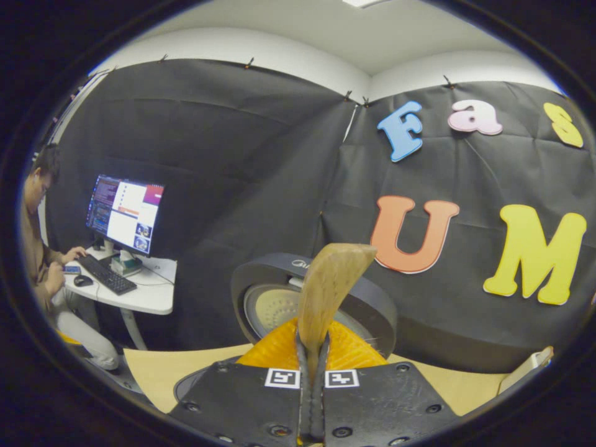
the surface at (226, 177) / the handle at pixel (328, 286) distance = 93 cm
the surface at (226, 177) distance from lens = 90 cm
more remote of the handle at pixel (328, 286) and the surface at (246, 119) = the surface at (246, 119)
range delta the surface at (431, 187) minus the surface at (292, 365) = 52 cm
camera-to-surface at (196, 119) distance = 87 cm
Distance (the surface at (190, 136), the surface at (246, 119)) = 33 cm
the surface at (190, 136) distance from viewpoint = 88 cm
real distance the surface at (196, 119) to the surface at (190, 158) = 28 cm
